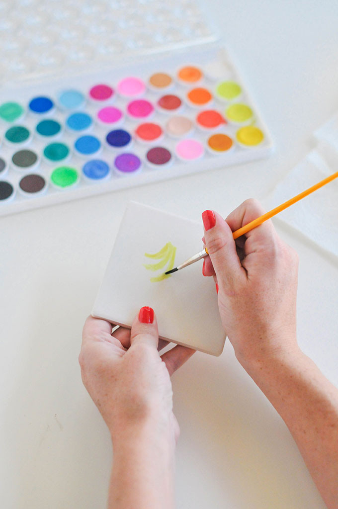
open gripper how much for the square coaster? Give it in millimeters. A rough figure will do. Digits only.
104
